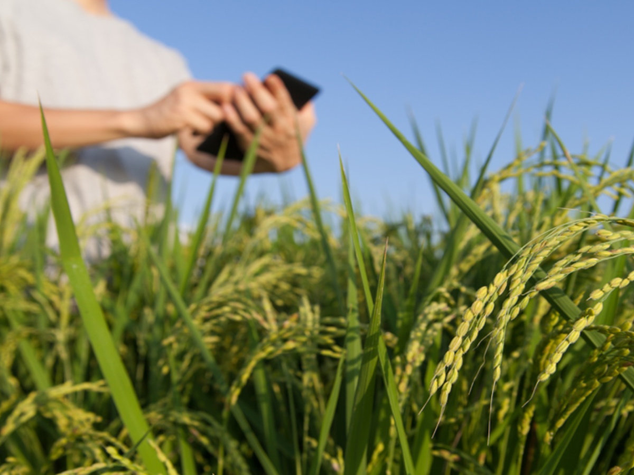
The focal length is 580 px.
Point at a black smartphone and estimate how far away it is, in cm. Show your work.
Pixel: (224, 130)
Opposite edges: (205, 152), (307, 82)
Span in pixels = √((307 − 205)² + (152 − 82)²) = 124 px
True span ≈ 16.2 cm
Distance = focal length × true span ÷ span in pixels = 580 × 16.2 ÷ 124 = 75.8 cm
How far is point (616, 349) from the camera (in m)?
0.243
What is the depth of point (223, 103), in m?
0.750
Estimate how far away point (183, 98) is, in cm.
69.9
